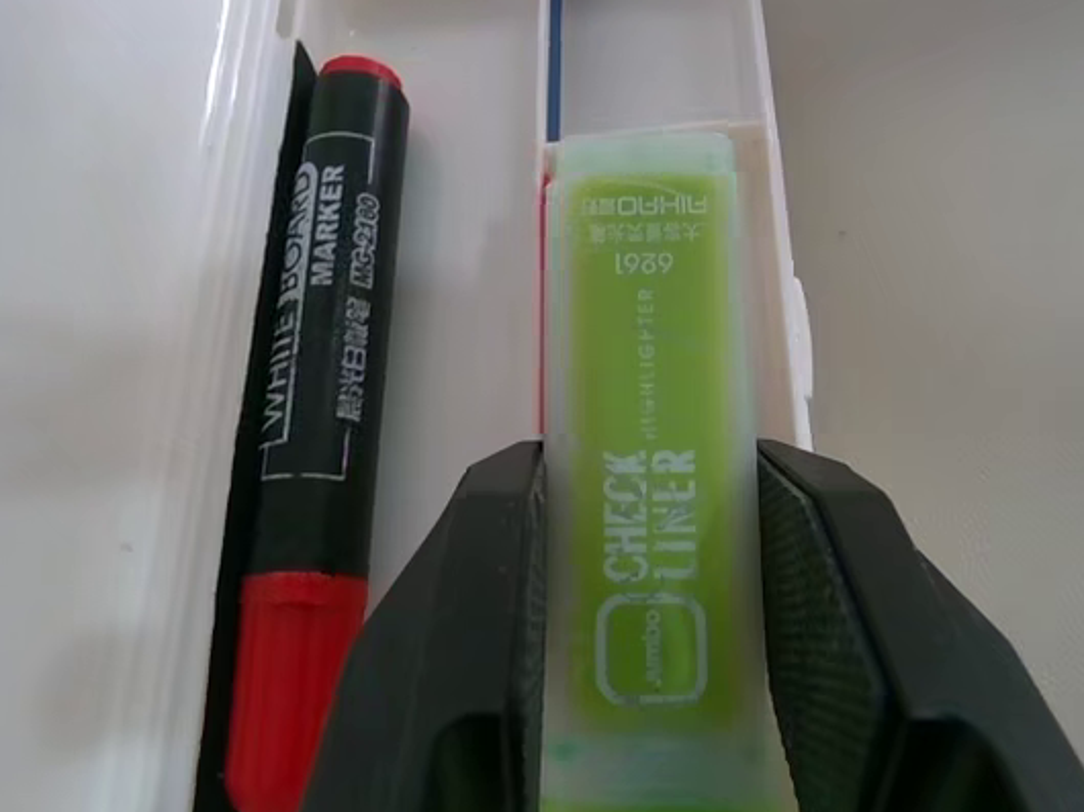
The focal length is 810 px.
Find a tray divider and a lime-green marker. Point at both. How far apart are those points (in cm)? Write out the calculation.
Tray divider: at (545, 33), depth ~ 13.0 cm
Lime-green marker: at (645, 424), depth ~ 9.0 cm
Offset in the image plane ~ 6.4 cm
Depth offset = 13.0 - 9.0 = 4.0 cm
Straight-line distance = sqrt(offset in the image plane**2 + depth offset**2) = sqrt(6.4**2 + 4.0**2) = 7.5 cm
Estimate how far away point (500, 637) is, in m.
0.061
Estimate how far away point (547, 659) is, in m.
0.086
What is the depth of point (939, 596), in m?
0.065
